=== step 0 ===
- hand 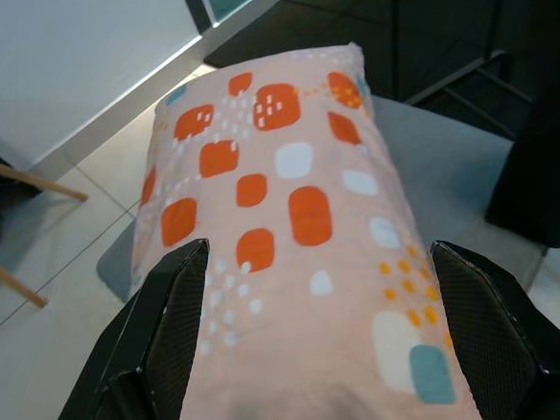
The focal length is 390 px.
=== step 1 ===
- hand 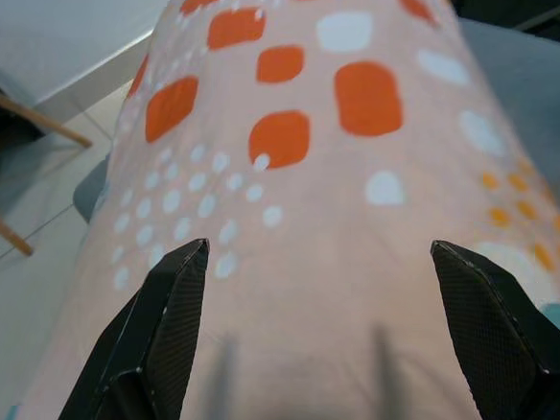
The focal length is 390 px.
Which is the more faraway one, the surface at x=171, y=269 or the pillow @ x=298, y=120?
pillow @ x=298, y=120
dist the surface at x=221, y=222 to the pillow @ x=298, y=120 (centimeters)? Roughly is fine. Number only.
8
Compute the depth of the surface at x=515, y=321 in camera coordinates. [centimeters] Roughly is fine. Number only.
7
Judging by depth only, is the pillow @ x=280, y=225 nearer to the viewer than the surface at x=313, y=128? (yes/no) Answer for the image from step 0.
yes
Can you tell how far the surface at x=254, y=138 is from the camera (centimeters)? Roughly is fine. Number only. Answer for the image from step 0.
51
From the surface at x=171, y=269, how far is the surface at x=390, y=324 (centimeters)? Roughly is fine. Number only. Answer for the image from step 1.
12
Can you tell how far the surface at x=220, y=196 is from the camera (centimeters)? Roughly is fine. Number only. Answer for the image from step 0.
46
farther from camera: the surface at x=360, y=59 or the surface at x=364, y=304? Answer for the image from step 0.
surface at x=360, y=59
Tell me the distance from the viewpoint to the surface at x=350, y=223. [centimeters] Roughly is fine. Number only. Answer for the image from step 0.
42
